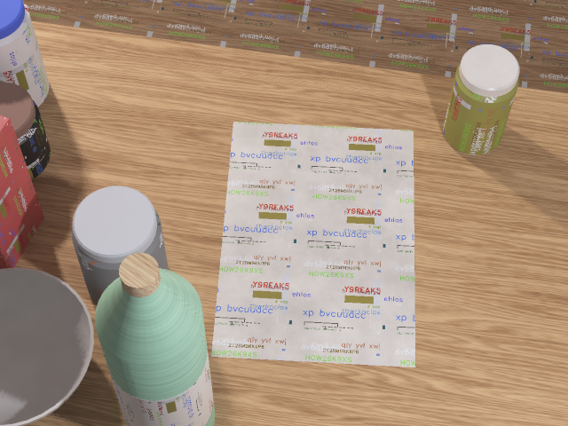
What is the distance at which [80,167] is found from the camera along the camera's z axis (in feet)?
4.085

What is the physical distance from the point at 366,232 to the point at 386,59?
1100mm

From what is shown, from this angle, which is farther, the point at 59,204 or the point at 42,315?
the point at 59,204

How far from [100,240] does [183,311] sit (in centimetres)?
21.4

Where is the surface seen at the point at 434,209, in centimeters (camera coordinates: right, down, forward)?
(16.8, -0.3, 122.1)

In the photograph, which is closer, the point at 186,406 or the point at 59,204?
the point at 186,406

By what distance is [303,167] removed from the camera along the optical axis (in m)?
1.248

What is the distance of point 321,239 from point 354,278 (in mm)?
59

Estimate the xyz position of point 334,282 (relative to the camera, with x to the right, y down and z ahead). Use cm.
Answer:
(5.4, 7.5, 117.3)

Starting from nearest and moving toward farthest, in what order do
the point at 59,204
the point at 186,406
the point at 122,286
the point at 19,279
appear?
the point at 122,286
the point at 186,406
the point at 19,279
the point at 59,204

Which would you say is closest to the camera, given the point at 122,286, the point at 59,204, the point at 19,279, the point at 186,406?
the point at 122,286

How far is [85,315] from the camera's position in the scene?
3.585 ft

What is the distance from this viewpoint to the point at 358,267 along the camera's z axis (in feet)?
3.879

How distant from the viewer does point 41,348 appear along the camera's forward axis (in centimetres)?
112.6

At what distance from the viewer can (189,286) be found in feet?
2.953

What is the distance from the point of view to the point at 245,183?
48.67 inches

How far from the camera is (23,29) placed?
117.9 cm

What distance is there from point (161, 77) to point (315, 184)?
236mm

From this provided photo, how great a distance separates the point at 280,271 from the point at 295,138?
175 millimetres

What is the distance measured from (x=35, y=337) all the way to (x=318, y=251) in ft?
1.026

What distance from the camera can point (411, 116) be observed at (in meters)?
1.286

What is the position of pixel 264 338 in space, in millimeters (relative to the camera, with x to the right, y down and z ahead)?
(-21, 130, 1138)
